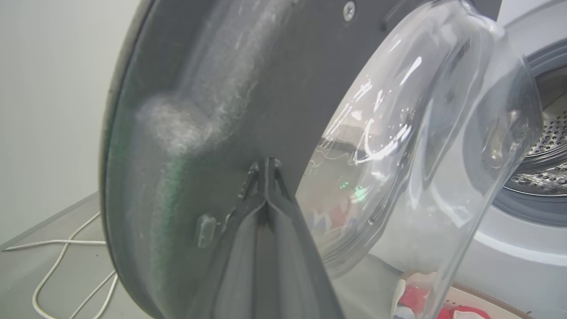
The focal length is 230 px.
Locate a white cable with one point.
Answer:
(58,260)

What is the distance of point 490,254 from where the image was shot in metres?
0.490

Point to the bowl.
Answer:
(423, 128)

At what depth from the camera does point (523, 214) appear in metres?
0.439

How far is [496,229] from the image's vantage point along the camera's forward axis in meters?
0.474

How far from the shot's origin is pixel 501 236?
18.63 inches

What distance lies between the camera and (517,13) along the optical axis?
0.975 ft

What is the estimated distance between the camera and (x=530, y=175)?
0.429 m

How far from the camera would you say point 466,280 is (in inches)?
21.62

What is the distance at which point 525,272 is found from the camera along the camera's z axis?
0.469m
